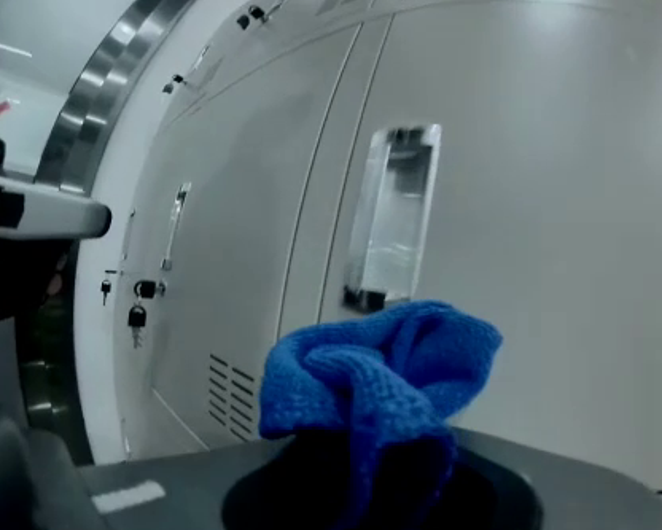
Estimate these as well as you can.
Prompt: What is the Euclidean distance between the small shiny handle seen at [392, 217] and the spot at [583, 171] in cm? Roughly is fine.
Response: 10

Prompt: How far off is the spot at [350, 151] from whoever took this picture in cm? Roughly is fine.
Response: 15

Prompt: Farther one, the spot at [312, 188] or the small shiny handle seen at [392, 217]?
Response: spot at [312, 188]

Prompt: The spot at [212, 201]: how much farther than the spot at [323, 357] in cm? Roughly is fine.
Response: 17

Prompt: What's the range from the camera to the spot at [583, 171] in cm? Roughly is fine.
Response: 7

